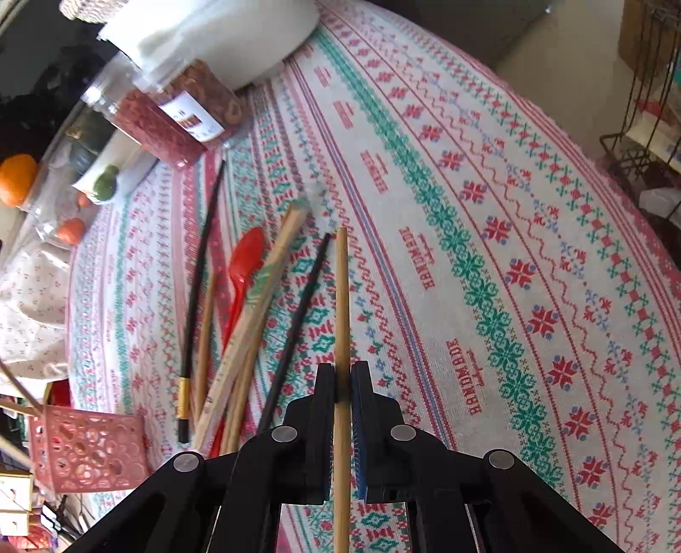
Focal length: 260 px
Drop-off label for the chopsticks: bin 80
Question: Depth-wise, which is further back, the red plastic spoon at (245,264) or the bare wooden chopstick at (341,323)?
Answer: The red plastic spoon.

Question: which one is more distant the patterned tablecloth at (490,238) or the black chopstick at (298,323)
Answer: The black chopstick.

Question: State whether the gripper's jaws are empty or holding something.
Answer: They are holding something.

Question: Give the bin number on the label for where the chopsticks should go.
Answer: Bin 80

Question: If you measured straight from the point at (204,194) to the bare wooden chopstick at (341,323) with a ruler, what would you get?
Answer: 8.5 in.

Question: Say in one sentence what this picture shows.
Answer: A black gripper holds a thin wooden stick above a table with a patterned cloth, chopsticks, a red spoon and jars.

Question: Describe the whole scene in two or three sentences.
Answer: A table is covered with a white cloth printed with red, green and blue patterns. Chopsticks and a red spoon lie near the middle, with clear jars, a white rounded vessel and a pink perforated basket around the left side. A dark wire rack stands off to the right of the table.

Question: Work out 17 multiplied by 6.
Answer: 102

